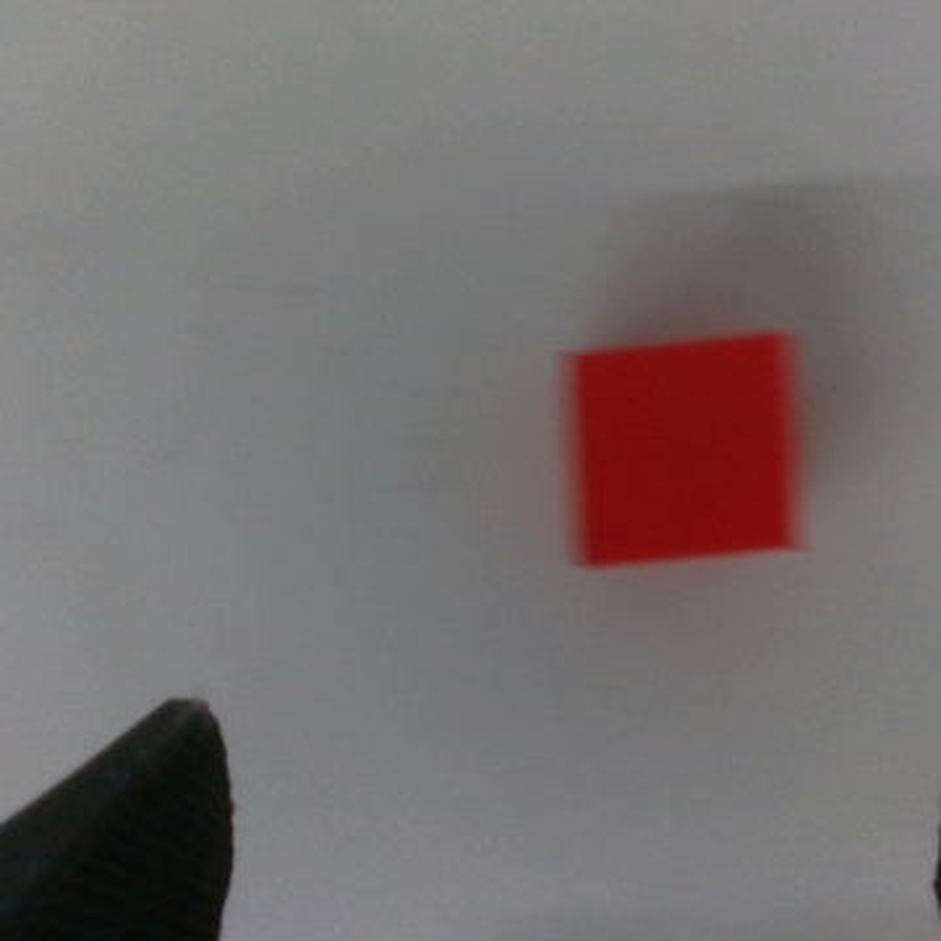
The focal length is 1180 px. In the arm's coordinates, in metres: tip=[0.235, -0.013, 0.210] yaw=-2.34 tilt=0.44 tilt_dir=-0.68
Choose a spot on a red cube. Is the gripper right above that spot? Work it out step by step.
Red cube: at (680, 445)
Going straight down, the gripper lands at: (577, 664)
Gap right in the image ≈ 0.023 m
Gap up in the image ≈ 0.050 m
Image right, in the arm's axes = (cos(yaw), sin(yaw)) = (cos(-2.34), sin(-2.34)) = (-0.696, -0.718)
Image up, in the arm's axes = (-sin(yaw), cos(yaw)) = (0.718, -0.696)
Move = gap right × image right + gap up × image up = 0.023 × (-0.696, -0.718) + 0.050 × (0.718, -0.696) = (0.020, -0.051) m
Target = tip + move = (0.235, -0.013) + (0.020, -0.051) = (0.255, -0.064) m
Length of the move = √(0.020² + (-0.051)²) = 0.055 m
Lined up (within 0.02 m)? 0.055 ≥ 0.02, so no
